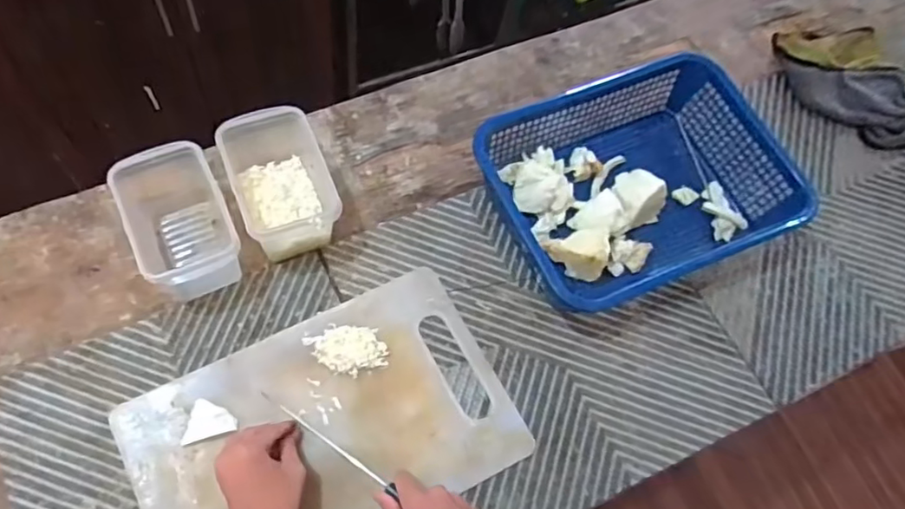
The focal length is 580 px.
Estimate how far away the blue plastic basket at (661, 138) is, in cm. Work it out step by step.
Endpoints: (509, 232), (763, 122)
Real size ≈ 33.3 cm
Apparent size = √((763 − 509)² + (232 − 122)²) = 277 px
Distance = focal length × real size ÷ apparent size = 580 × 33.3 ÷ 277 = 69.7 cm
